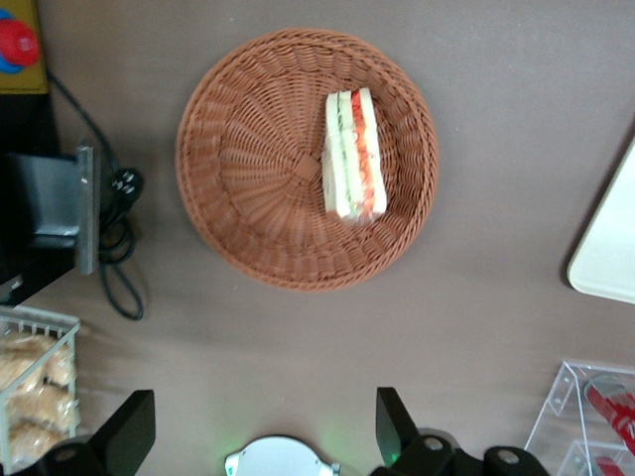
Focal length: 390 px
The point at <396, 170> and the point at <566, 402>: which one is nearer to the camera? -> The point at <396, 170>
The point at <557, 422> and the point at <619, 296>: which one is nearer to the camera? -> The point at <619, 296>
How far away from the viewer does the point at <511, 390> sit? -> About 58.6 cm
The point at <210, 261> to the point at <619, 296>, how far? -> About 55.7 cm
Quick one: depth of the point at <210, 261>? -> About 53.3 cm
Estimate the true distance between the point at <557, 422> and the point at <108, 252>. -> About 72.3 cm
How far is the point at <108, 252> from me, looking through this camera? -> About 53.0 cm
